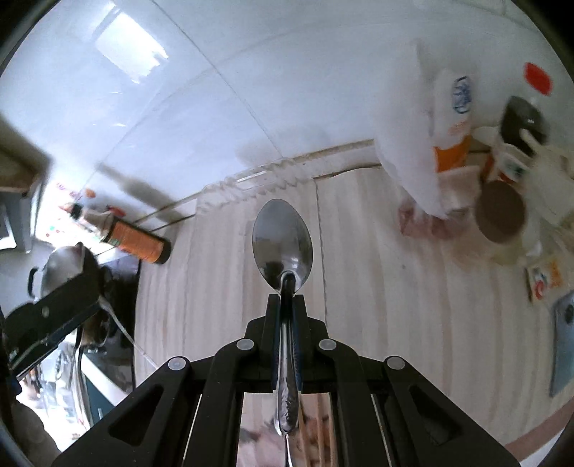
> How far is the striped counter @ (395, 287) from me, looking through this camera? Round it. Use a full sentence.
The striped counter @ (395, 287) appears at a camera distance of 0.22 m.
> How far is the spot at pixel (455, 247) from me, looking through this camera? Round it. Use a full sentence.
The spot at pixel (455, 247) appears at a camera distance of 0.19 m.
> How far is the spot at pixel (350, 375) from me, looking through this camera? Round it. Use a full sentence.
The spot at pixel (350, 375) appears at a camera distance of 0.06 m.
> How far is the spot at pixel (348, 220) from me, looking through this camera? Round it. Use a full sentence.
The spot at pixel (348, 220) appears at a camera distance of 0.26 m.
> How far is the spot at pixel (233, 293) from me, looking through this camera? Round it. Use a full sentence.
The spot at pixel (233, 293) appears at a camera distance of 0.31 m.
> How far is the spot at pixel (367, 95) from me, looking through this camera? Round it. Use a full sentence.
The spot at pixel (367, 95) appears at a camera distance of 0.18 m.
